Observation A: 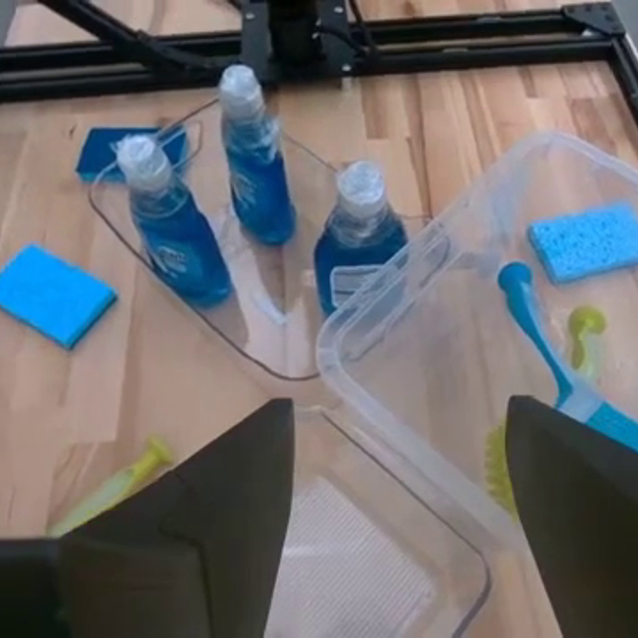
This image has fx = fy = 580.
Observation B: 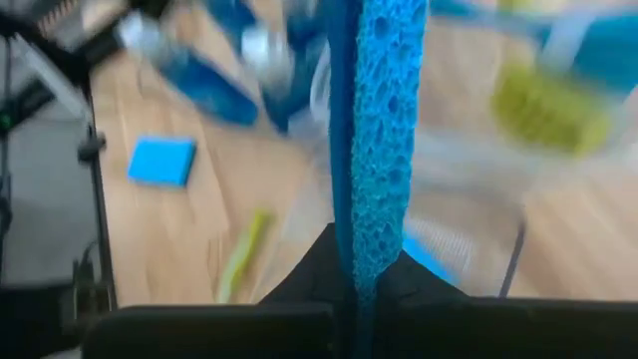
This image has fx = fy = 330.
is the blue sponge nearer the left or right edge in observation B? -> left
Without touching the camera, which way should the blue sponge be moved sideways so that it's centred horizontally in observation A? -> right
